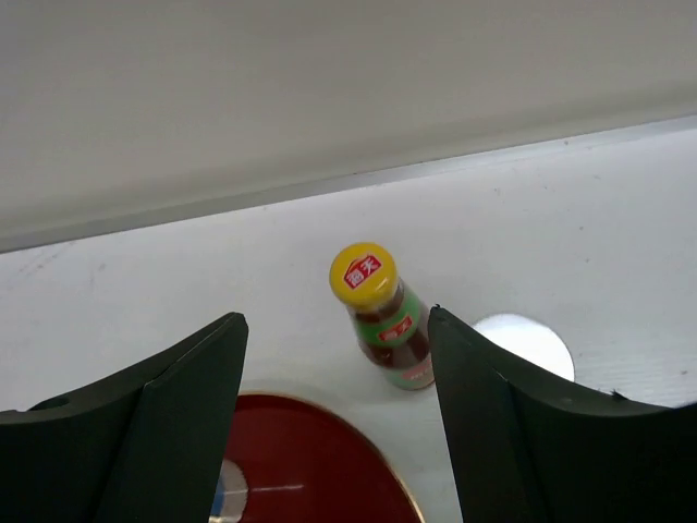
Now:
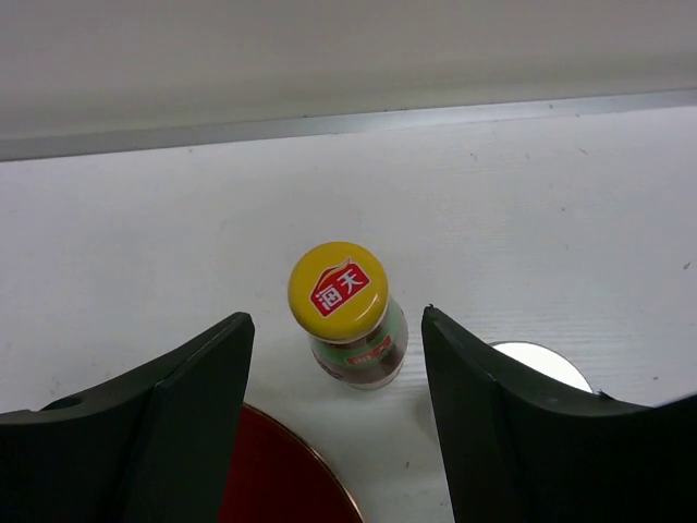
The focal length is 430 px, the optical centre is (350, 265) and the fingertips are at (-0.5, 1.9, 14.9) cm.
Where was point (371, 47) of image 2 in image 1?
[399, 113]
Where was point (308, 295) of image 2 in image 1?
[342, 277]
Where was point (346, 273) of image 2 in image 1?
[366, 260]
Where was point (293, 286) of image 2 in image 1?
[332, 272]
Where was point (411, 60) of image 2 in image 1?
[434, 120]
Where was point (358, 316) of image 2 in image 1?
[375, 288]
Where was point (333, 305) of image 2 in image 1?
[358, 282]
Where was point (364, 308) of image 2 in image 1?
[378, 283]
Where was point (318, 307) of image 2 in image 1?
[348, 284]
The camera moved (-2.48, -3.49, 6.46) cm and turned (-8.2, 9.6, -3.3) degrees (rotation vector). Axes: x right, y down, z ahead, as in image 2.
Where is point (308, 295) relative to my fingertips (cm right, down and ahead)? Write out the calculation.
Match in image 1: (342, 277)
Lens distortion: small
Corrected for the turn = (342, 277) rotated by (8.2, -9.6, 3.3) degrees = (270, 212)
Shift in y = 212 - 295 = -83 px
Pixels from centre = 212 - 265 = -53 px
Depth = (focal length * move down - pixels from centre * move ahead) / shift = (430 * (-3.49) - (-53) * 6.46) / (-83) = (-1500.7 - (-342.38)) / (-83) = -1158.32 / (-83) = 14.0 cm
Right of the camera = (x - centre x) * depth / focal length = (308 - 350) * 14.0 / 430 = -1.4 cm
Down from the camera = (y - centre y) * depth / focal length = (295 - 265) * 14.0 / 430 = 1.0 cm
Offset = (right, down, depth) - fingertips = (-1.4, 1.0, 14.0) - (-0.5, 1.9, 14.9) = (-0.9, -0.9, -0.9) cm
Is that point where the fingertips would close? maybe
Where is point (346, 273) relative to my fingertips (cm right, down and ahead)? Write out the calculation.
Match in image 1: (366, 260)
Lens distortion: small
Corrected for the turn = (366, 260) rotated by (8.2, -9.6, 3.3) degrees = (295, 196)
Shift in y = 196 - 273 = -77 px
Pixels from centre = 196 - 265 = -69 px
Depth = (focal length * move down - pixels from centre * move ahead) / shift = (430 * (-3.49) - (-69) * 6.46) / (-77) = (-1500.7 - (-445.74)) / (-77) = -1054.96 / (-77) = 13.7 cm
Right of the camera = (x - centre x) * depth / focal length = (346 - 350) * 13.7 / 430 = -0.1 cm
Down from the camera = (y - centre y) * depth / focal length = (273 - 265) * 13.7 / 430 = 0.3 cm
Offset = (right, down, depth) - fingertips = (-0.1, 0.3, 13.7) - (-0.5, 1.9, 14.9) = (0.4, -1.6, -1.2) cm
Is that point where the fingertips would close? no
